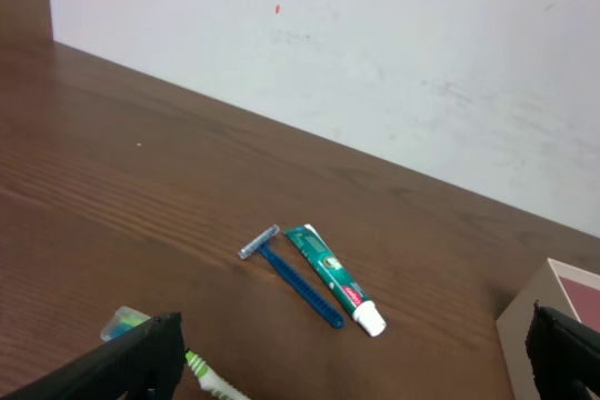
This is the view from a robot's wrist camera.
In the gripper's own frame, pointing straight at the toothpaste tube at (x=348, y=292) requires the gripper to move down.
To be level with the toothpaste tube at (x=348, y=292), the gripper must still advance 17.8 centimeters.
